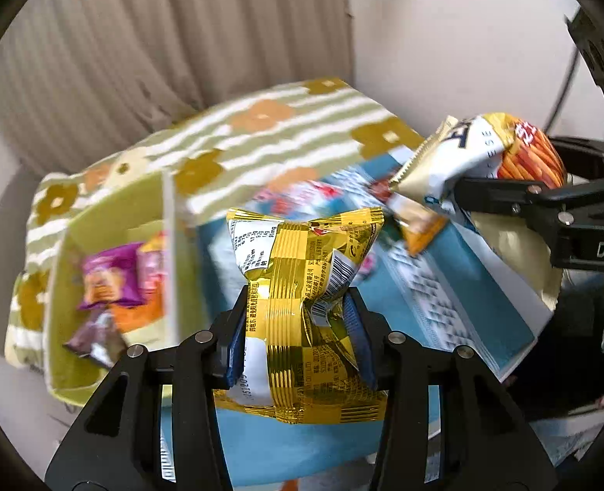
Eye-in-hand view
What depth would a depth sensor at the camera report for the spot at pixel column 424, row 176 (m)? 0.122
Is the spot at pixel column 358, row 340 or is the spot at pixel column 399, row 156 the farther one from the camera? spot at pixel column 399, row 156
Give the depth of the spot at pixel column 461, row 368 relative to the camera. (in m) 0.054
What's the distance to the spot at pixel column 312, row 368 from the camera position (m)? 0.080
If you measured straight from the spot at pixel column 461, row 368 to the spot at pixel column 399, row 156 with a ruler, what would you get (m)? 0.464
